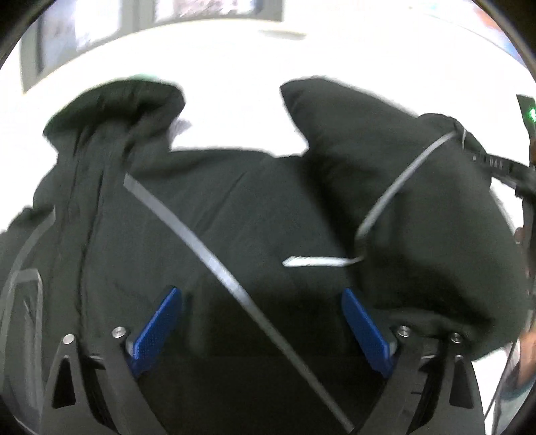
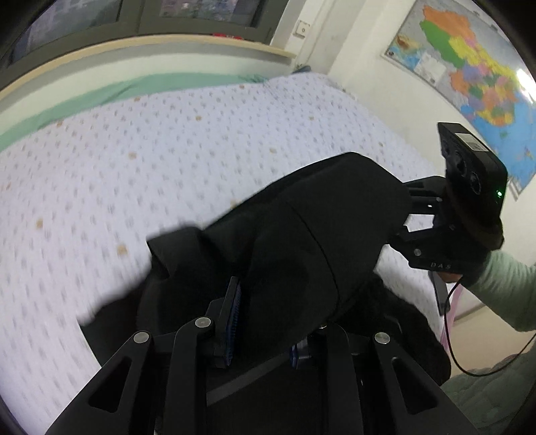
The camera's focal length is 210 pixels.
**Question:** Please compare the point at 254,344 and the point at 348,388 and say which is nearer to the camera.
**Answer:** point at 348,388

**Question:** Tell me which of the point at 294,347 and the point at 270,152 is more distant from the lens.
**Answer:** point at 270,152

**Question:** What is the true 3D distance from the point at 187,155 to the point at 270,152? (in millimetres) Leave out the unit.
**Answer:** 190

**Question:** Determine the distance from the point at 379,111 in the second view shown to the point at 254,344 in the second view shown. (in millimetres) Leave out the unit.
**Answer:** 1038

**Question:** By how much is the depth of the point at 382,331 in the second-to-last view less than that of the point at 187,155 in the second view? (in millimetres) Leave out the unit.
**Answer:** 299

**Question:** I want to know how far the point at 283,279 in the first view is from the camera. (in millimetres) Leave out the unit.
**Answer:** 133

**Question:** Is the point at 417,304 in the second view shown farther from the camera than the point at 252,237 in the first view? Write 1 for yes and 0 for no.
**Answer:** 1

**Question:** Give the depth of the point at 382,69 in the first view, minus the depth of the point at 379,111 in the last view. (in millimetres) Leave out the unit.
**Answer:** -493

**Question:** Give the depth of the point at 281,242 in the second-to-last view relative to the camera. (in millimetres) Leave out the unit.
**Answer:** 143

